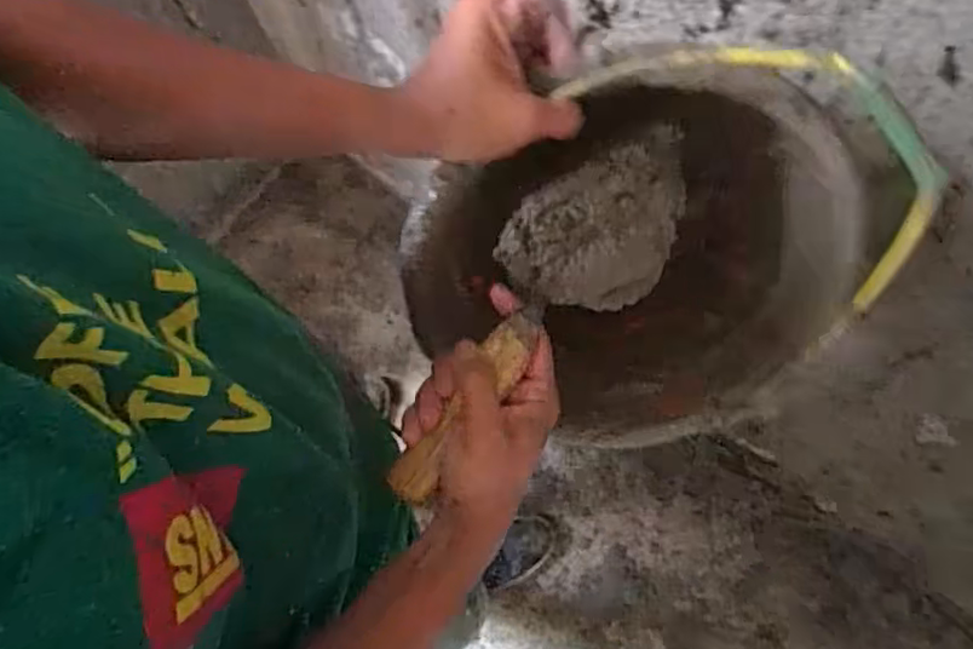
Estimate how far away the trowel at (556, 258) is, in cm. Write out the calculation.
Edge pixels: (388, 476), (686, 196)
Real span ≈ 24.9 cm
Span in the image = √((686 − 388)² + (476 − 196)²) = 409 px
Focal length ≈ 730 px
Depth = focal length × real span ÷ span in the image = 730 × 24.9 ÷ 409 = 44.4 cm
